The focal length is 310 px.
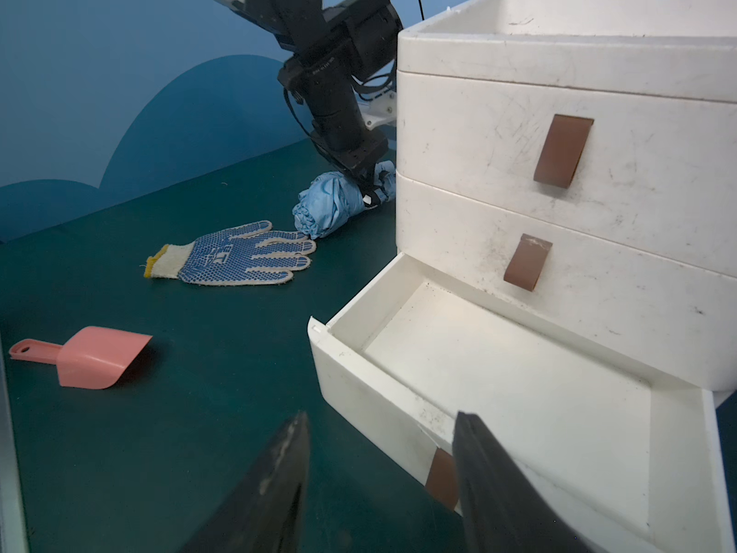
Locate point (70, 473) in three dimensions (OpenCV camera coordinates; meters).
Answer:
(-0.234, 0.144, 0.254)

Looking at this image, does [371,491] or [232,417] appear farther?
[232,417]

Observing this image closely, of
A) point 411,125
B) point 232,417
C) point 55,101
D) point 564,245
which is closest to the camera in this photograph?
point 564,245

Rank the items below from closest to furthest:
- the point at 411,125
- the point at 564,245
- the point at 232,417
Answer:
the point at 564,245 → the point at 411,125 → the point at 232,417

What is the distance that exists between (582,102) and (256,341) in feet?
1.114

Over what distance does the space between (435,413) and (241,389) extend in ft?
0.641

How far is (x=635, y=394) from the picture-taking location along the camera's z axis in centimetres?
27.8

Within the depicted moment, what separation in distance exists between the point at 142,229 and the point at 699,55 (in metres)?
0.671

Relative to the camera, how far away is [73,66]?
0.512 m

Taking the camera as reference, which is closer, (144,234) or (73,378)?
(73,378)

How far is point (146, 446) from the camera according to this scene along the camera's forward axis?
266 mm

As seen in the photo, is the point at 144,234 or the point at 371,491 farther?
the point at 144,234

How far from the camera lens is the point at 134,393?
0.302 metres

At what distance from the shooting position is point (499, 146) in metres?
0.212

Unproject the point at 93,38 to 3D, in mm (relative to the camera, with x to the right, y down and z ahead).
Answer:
(-462, -372, 513)

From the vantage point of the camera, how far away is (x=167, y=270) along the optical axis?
0.436 metres

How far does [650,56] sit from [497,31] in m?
0.237

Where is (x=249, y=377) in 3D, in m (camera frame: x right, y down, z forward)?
(-0.116, 0.092, 0.311)

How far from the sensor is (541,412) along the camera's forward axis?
27.1cm

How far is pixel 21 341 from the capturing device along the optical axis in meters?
0.340

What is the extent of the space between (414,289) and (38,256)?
0.574 metres

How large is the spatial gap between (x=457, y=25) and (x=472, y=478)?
324mm

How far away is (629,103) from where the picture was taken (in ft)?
0.519
